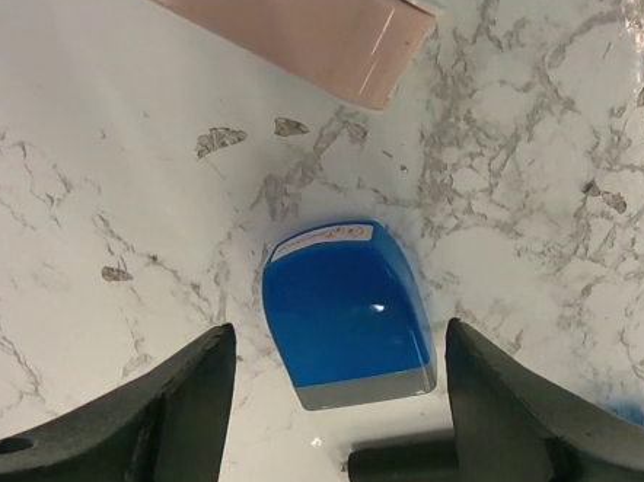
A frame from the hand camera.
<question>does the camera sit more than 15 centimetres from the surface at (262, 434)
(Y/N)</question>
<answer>Y.</answer>
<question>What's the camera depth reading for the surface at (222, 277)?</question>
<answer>Approx. 18.4 centimetres.</answer>
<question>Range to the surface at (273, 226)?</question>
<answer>Approx. 17.3 centimetres.</answer>
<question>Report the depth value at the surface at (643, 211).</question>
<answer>Approx. 15.1 centimetres.</answer>
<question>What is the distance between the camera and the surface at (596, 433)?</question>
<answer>Approx. 7.6 centimetres.</answer>
